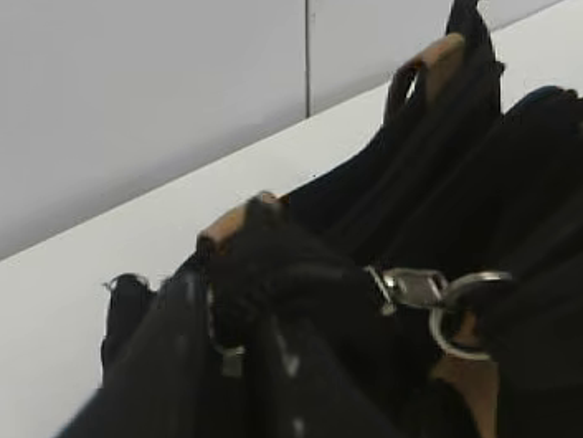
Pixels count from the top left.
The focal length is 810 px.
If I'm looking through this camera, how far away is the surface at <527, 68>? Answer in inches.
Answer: That's 26.3 in.
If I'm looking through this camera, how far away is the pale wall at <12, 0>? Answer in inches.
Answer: That's 17.0 in.
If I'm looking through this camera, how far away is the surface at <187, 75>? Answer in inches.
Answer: That's 21.4 in.
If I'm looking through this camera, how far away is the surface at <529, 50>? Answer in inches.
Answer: That's 27.2 in.
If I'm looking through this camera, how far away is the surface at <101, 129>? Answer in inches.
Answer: That's 20.6 in.
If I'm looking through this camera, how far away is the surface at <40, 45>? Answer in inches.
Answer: That's 18.1 in.
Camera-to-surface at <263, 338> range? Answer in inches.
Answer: It's roughly 3.9 in from the lens.
